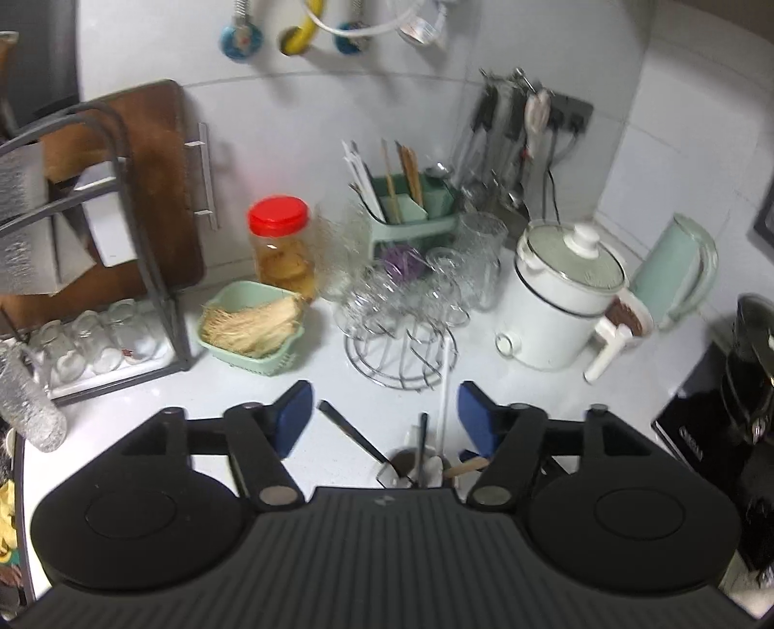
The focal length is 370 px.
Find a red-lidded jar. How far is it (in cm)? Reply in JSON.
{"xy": [280, 247], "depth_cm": 50.6}
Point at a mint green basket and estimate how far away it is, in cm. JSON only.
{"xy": [251, 327], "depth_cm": 47.1}
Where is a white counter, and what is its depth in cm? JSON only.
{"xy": [242, 392], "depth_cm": 46.6}
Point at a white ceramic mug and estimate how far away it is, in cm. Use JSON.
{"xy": [411, 472], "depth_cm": 26.9}
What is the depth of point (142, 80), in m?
0.330
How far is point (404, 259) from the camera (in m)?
0.505
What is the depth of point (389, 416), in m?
0.470
